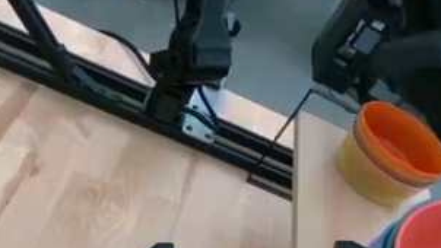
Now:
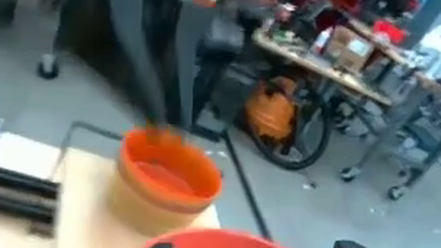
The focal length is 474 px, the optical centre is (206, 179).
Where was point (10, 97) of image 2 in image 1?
hidden
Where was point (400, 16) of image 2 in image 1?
out of view
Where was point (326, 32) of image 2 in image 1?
out of view
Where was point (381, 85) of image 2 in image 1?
out of view
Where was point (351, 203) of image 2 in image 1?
out of view
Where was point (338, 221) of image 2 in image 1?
out of view
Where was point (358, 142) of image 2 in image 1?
out of view
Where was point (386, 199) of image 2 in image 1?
out of view
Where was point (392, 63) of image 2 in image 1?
out of view
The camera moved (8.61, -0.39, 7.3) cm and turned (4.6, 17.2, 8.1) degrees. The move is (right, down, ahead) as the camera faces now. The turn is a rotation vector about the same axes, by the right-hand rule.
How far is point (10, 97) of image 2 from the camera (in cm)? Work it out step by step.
Same point in image 1: hidden, so can't triangulate
Depth ≈ 242.2 cm
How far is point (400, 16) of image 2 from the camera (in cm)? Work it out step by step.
Same point in image 1: out of view, so can't triangulate
Depth ≈ 443.7 cm
